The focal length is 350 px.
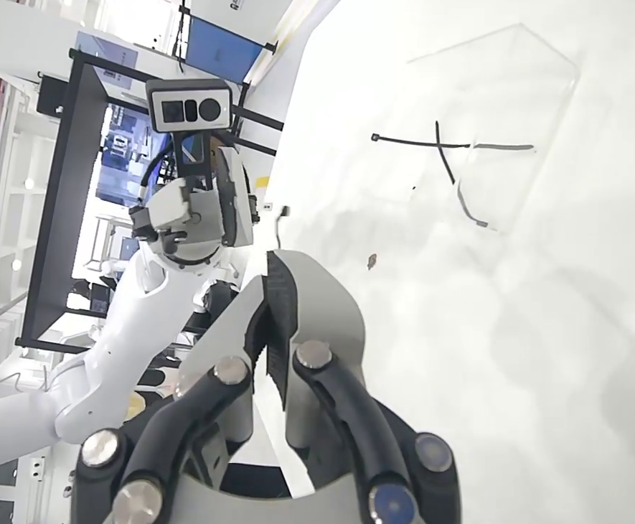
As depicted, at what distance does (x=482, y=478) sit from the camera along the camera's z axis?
0.173 m

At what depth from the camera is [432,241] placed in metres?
0.243

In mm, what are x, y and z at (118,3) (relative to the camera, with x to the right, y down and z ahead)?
(-2461, -3197, 3904)

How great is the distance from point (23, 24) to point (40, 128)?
6.041 feet

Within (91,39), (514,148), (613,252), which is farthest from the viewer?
(91,39)

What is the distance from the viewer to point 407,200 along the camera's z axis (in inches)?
10.91

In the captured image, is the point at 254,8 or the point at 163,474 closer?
the point at 163,474

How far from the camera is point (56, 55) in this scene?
2.290 meters

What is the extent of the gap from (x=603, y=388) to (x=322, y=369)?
0.125 meters

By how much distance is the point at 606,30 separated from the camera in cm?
16.4

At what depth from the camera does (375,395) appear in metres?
0.259

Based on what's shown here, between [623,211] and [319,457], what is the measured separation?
0.501 ft

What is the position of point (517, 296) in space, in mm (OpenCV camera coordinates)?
(97, 18, 180)

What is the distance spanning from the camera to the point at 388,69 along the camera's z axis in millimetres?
344

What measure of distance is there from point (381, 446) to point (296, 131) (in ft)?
1.834

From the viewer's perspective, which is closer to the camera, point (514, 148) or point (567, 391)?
point (567, 391)

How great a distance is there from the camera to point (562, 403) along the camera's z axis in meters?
0.150

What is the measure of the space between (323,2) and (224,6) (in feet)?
3.405

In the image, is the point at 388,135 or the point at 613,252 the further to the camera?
the point at 388,135

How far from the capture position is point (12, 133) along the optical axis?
3163 millimetres

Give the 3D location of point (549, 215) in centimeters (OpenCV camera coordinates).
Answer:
(11.0, -2.1, 17.5)

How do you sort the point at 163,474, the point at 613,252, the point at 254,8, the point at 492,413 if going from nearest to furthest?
1. the point at 163,474
2. the point at 613,252
3. the point at 492,413
4. the point at 254,8

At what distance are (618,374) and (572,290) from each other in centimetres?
3.6
